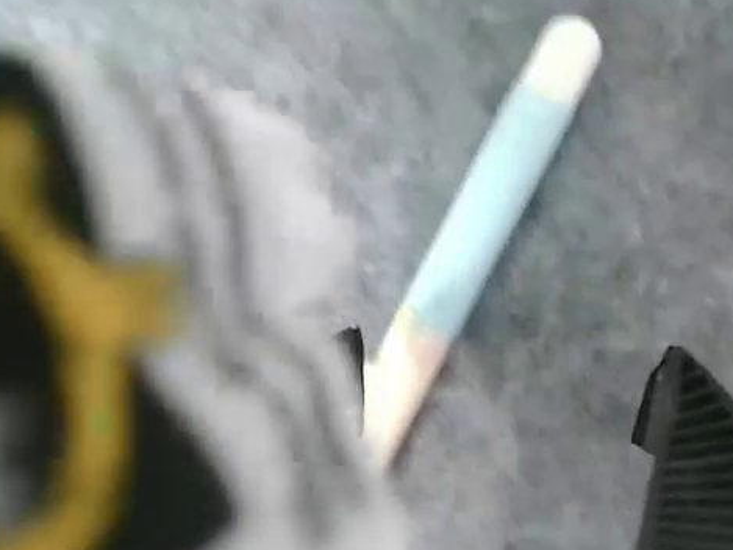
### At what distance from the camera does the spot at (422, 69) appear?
Around 14.7 cm

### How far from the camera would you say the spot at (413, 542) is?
Around 14.9 cm

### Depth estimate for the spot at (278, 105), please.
Around 15.7 cm

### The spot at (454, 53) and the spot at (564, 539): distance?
Around 10.0 cm

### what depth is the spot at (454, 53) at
Around 14.4 cm

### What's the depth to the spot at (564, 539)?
Around 13.8 cm

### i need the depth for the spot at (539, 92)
Around 13.0 cm

